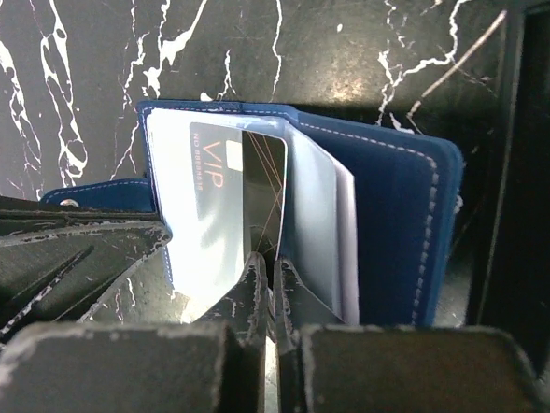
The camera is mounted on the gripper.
point x=105, y=163 range from camera: 20.6 cm
camera-to-point x=108, y=182 distance: 18.4 cm
point x=420, y=52 z distance from camera: 11.1 cm
point x=11, y=64 z-depth: 22.1 cm
distance from camera to point x=208, y=33: 14.6 cm
point x=259, y=135 range from camera: 13.0 cm
